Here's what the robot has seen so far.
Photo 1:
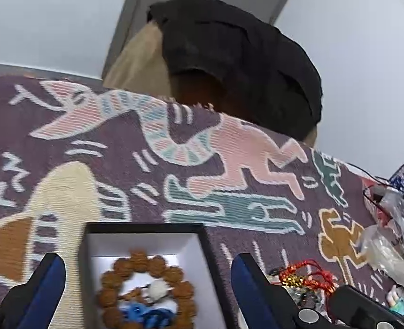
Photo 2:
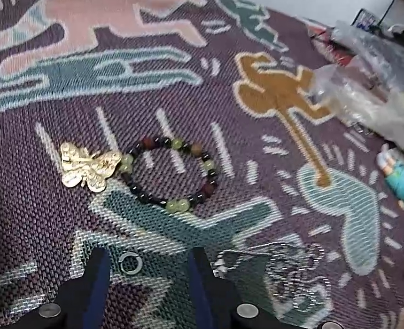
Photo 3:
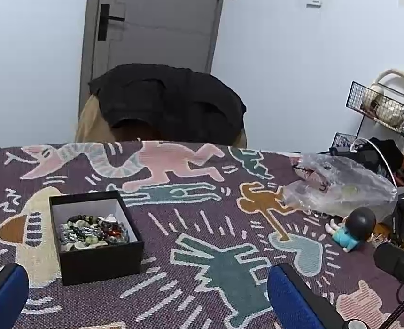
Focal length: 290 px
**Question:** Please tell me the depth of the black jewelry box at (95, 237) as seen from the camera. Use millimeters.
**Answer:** 337 millimeters

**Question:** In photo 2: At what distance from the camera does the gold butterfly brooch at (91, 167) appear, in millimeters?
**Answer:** 176 millimeters

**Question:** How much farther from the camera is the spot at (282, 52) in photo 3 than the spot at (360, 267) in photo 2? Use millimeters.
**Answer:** 1150 millimeters

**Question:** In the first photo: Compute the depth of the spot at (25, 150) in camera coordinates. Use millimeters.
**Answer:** 276 millimeters

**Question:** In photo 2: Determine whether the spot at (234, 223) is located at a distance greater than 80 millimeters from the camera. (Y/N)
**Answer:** Y

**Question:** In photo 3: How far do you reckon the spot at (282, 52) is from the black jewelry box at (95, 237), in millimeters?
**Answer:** 1342 millimeters

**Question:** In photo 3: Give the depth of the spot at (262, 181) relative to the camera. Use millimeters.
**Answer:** 678 millimeters

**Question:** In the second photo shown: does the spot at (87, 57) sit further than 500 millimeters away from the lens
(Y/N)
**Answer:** N

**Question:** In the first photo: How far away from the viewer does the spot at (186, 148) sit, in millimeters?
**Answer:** 412 millimeters

